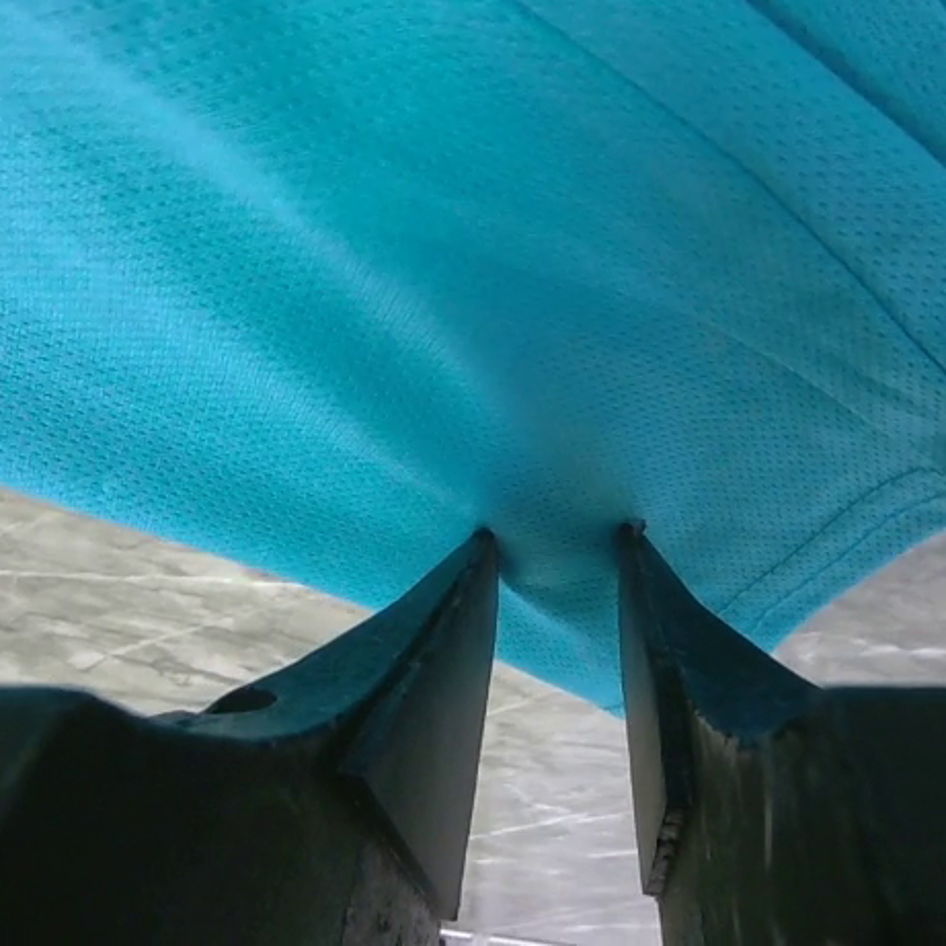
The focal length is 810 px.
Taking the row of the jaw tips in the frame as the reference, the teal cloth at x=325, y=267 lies above it.
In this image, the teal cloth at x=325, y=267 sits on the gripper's left.
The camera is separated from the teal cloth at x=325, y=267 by 10.8 centimeters.
